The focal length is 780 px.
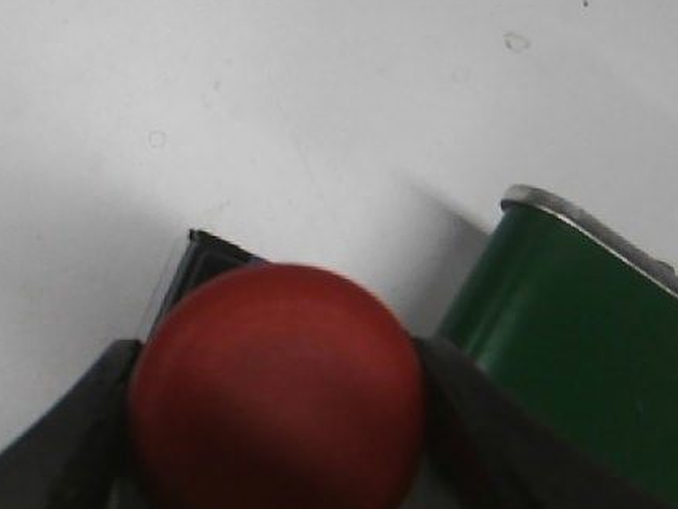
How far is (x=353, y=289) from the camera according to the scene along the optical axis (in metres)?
0.110

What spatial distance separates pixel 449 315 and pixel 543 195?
1.52 inches

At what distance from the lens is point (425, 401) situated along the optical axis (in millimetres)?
109

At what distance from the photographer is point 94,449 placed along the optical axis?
0.087 metres

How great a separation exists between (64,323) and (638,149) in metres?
0.206

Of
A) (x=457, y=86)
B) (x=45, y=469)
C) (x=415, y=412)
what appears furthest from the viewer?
(x=457, y=86)

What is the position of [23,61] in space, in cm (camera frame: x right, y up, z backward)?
(-9.6, 5.8, -22.8)

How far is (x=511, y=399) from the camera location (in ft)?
0.335

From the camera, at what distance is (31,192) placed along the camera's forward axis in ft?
0.755

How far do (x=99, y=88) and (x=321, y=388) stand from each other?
0.548 feet

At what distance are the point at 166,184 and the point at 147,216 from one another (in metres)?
0.012

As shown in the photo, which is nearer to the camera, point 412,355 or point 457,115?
point 412,355

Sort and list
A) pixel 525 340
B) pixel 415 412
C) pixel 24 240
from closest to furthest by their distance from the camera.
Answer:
pixel 415 412, pixel 525 340, pixel 24 240

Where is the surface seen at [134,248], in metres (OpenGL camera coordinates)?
(-0.064, 0.002, -0.240)

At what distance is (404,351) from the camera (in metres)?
0.108

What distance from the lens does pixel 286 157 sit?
0.253 metres

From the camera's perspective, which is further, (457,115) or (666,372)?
(457,115)

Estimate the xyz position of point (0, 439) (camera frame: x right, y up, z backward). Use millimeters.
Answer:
(-101, -55, -230)

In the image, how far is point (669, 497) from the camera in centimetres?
21.1

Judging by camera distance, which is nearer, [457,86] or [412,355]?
[412,355]

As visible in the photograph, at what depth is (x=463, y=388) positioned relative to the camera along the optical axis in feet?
0.342

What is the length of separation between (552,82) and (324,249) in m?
0.101

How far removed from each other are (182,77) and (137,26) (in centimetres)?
2.1
